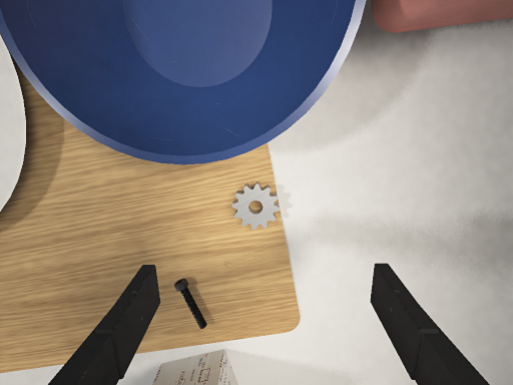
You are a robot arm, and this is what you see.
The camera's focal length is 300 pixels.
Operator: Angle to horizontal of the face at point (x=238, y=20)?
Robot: ~0°
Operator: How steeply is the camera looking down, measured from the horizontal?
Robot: ~76°
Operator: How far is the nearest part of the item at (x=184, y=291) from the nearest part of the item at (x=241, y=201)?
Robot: ~60 mm
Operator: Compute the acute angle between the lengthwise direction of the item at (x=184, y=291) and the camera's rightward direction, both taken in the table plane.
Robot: ~67°
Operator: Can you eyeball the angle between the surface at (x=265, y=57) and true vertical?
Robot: ~40°
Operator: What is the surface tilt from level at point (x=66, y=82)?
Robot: ~55°
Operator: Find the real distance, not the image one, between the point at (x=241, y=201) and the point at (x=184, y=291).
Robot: ~80 mm
